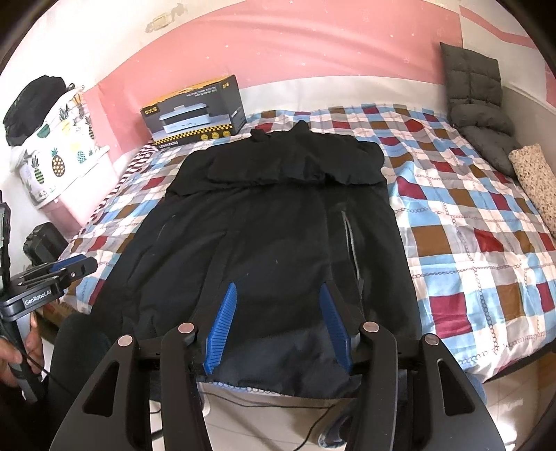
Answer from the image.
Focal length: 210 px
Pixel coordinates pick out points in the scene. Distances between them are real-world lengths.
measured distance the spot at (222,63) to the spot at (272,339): 41.6 inches
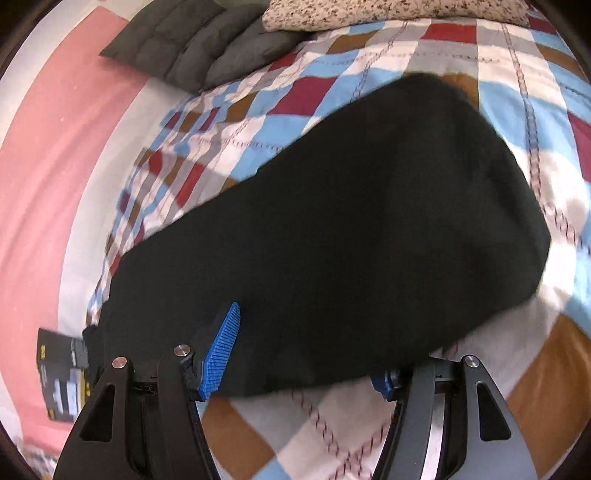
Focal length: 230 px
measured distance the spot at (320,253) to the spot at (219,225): 3.5 inches
